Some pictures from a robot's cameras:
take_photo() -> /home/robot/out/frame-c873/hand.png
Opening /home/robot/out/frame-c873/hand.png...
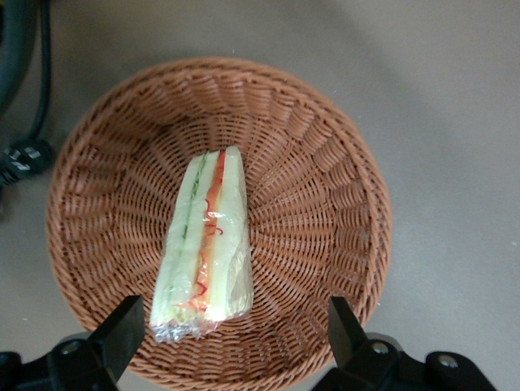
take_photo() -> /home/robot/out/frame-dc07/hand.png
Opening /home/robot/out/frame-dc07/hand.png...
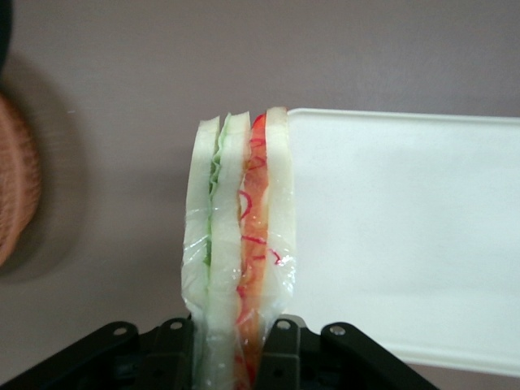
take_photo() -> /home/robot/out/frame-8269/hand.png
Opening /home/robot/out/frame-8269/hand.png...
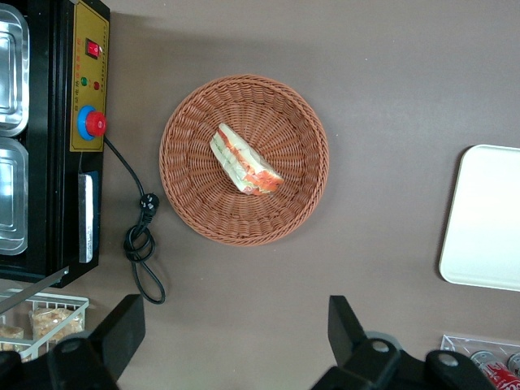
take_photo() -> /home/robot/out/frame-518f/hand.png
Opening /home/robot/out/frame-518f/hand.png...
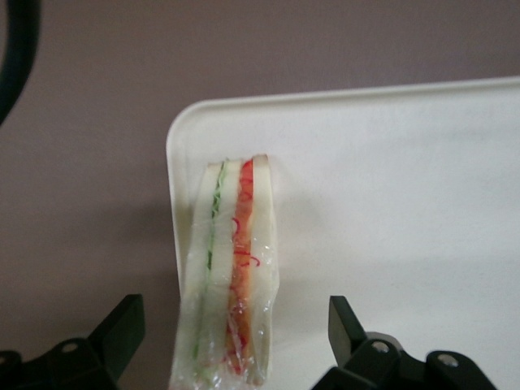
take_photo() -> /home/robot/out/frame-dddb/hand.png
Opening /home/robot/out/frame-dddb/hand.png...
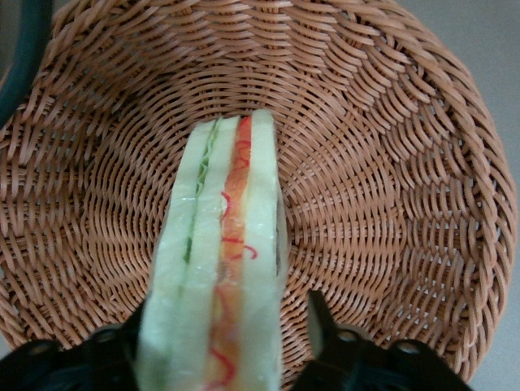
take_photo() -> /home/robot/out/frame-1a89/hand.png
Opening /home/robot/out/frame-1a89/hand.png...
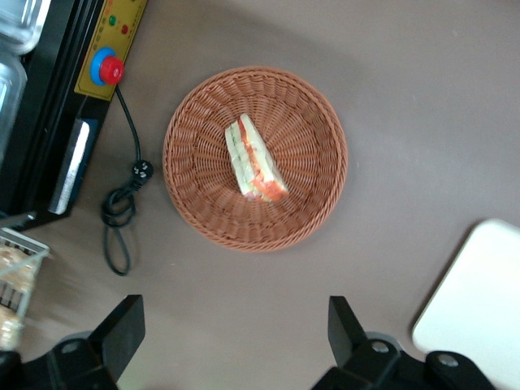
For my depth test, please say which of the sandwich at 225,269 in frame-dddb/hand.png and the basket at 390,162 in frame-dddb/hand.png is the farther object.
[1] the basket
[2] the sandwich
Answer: 1
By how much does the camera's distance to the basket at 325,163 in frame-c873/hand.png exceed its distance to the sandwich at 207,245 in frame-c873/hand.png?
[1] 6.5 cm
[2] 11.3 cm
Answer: 1
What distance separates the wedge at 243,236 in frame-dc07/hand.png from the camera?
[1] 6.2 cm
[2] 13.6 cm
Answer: 2
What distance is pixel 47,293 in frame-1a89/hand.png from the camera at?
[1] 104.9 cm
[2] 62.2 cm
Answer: 2
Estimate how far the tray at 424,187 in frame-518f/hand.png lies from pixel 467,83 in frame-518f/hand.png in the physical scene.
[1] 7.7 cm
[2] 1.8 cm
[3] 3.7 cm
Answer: 1
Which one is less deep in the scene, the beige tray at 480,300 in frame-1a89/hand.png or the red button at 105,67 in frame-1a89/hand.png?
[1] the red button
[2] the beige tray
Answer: 1
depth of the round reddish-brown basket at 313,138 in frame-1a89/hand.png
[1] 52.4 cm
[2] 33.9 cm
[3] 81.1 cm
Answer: 1
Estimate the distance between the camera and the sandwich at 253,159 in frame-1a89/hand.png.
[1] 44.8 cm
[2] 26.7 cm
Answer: 1
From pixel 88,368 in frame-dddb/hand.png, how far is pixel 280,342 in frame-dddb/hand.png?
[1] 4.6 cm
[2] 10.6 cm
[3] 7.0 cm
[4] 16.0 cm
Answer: 3
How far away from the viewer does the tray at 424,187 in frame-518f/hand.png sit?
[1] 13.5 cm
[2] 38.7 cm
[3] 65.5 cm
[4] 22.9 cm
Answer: 4
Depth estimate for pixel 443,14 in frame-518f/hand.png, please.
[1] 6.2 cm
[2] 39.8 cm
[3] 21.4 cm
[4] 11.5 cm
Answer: 3
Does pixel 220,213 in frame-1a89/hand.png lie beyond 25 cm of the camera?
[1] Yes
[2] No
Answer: 1
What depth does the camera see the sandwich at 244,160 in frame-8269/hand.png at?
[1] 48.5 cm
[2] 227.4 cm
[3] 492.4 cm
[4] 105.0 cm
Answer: 1
